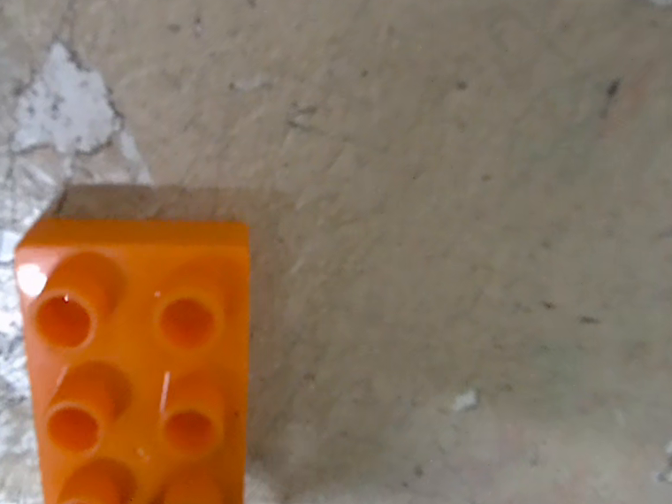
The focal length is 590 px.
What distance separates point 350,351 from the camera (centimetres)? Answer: 9.7 centimeters.
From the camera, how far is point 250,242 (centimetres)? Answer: 8.8 centimeters.
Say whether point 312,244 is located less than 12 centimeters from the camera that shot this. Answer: Yes.
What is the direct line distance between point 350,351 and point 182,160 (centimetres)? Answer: 3.9 centimeters.
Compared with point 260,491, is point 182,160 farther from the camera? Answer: No.
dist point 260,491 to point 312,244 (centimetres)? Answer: 4.4 centimeters.
